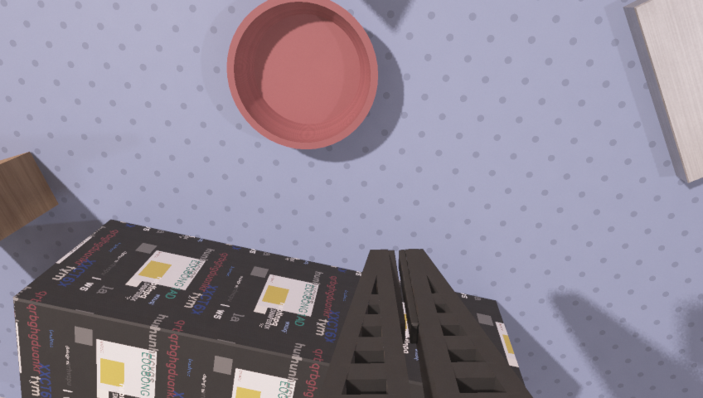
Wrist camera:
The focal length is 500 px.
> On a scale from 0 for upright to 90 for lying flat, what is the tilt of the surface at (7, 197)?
0 deg
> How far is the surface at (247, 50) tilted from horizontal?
67 deg
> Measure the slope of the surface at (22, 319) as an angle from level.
0 deg
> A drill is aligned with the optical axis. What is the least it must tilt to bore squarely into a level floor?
23 deg
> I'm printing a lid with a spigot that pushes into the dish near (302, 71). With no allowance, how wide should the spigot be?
6cm
